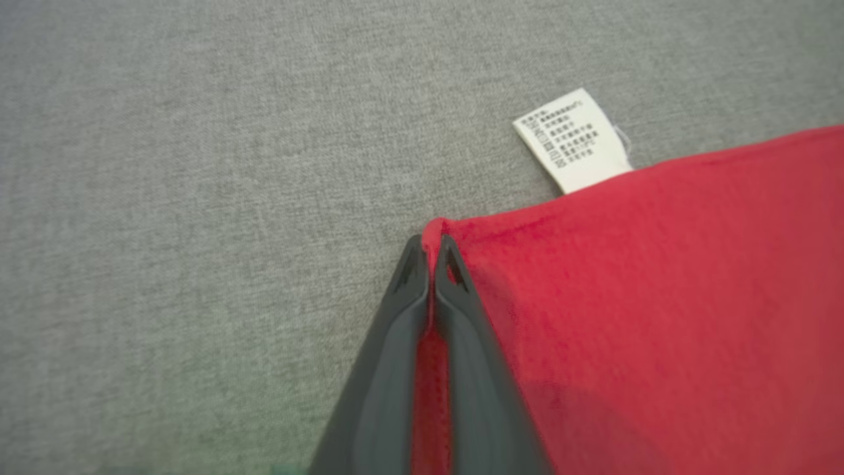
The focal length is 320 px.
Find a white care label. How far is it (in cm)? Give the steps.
Position in the image: (572, 142)
Edge pixels: (553, 101), (594, 183)
Size in the image = sqrt((594 - 553)^2 + (183 - 101)^2) = 92 px
Real size: about 2.9 cm
Depth = focal length * real size / size in the image = 320 * 2.9 / 92 = 10.1 cm
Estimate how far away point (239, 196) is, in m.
0.09
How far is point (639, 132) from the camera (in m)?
0.10
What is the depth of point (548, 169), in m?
0.10
